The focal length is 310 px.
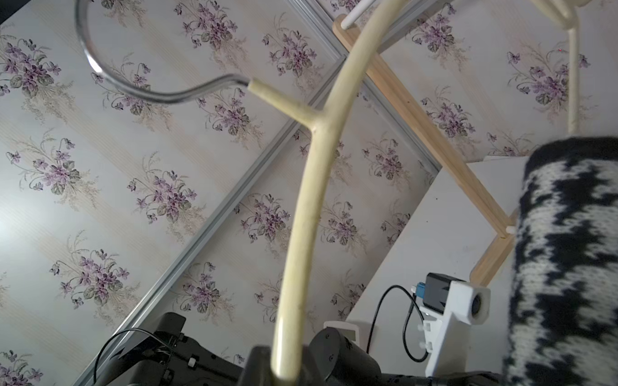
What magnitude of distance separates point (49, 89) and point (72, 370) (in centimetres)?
52.9

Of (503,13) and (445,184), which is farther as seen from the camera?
(445,184)

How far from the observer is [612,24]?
490mm

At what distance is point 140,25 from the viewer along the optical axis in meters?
0.631

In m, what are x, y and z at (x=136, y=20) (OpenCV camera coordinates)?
(-0.380, -0.354, 0.628)

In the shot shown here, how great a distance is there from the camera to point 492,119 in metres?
0.733

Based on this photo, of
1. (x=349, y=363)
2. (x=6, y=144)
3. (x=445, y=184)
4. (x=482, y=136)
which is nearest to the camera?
(x=349, y=363)

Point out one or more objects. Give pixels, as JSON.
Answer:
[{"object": "hanger", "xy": [313, 181]}]

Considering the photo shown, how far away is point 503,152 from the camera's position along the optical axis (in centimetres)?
77.6

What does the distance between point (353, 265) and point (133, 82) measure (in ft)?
2.218

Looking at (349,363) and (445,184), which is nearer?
(349,363)

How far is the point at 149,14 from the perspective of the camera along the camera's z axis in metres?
0.638

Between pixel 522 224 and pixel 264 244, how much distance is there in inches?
23.88

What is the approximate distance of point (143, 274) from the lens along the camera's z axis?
2.070 ft

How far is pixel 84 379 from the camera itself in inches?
21.81

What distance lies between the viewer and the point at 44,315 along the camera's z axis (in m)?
0.550

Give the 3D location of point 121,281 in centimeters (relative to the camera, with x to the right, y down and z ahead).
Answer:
(-39.9, 17.7, 61.3)

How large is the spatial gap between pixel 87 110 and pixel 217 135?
0.273 metres
